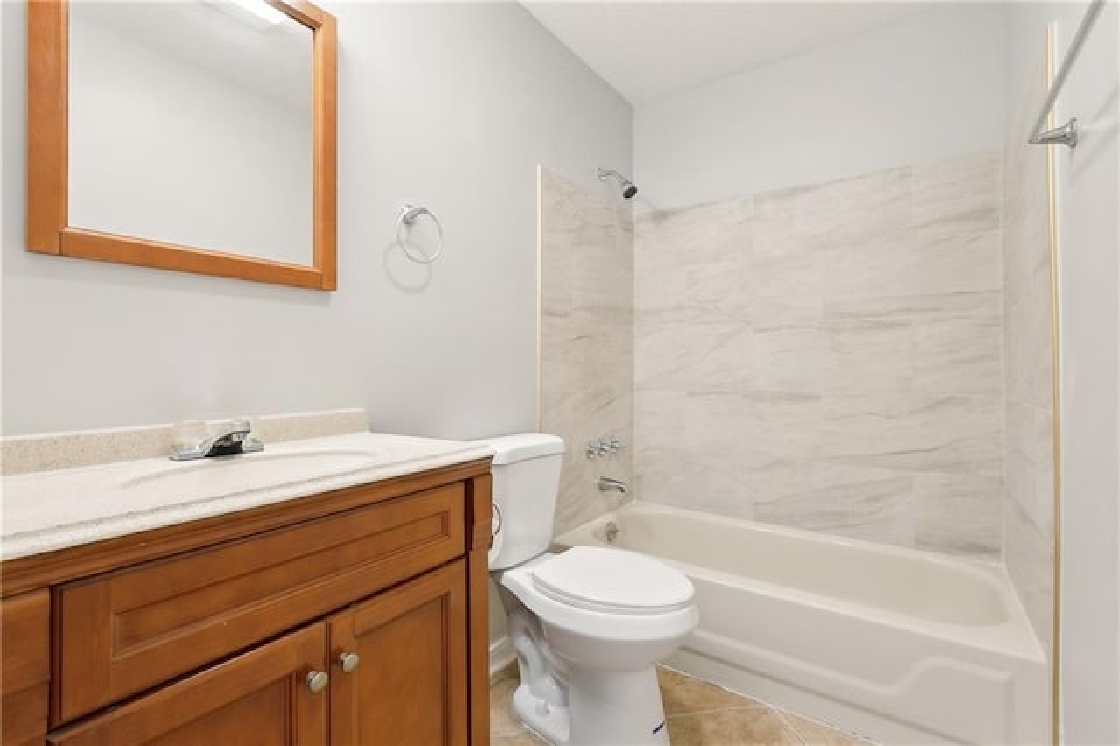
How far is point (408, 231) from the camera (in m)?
1.529
